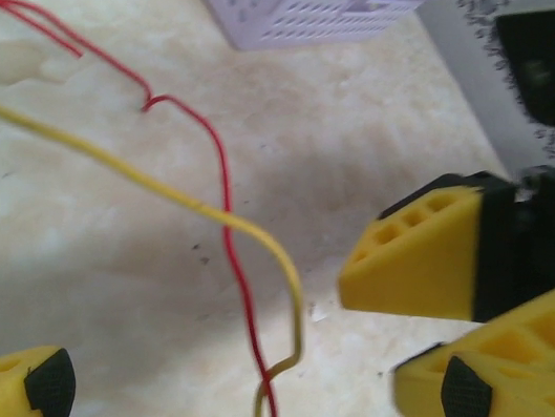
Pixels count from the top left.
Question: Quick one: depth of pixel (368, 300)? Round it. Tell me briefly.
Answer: Pixel (368, 300) has a depth from the camera of 16 cm.

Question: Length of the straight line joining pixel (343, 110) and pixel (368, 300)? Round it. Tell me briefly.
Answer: The distance separating pixel (343, 110) and pixel (368, 300) is roughly 25 cm.

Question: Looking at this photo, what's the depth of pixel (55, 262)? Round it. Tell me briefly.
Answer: From the viewpoint of this photo, pixel (55, 262) is 17 cm away.

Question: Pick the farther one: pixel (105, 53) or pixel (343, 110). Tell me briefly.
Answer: Of pixel (105, 53) and pixel (343, 110), the more distant from the viewpoint is pixel (343, 110).

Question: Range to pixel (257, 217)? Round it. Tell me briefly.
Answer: The z-distance from the camera to pixel (257, 217) is 26 cm.

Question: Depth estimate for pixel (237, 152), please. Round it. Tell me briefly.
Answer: Along the camera's viewing axis, pixel (237, 152) is 27 cm out.

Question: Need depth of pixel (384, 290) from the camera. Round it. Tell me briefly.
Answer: The camera is separated from pixel (384, 290) by 16 cm.

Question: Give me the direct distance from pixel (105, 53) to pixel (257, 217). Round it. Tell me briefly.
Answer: distance from pixel (105, 53) to pixel (257, 217) is roughly 13 cm

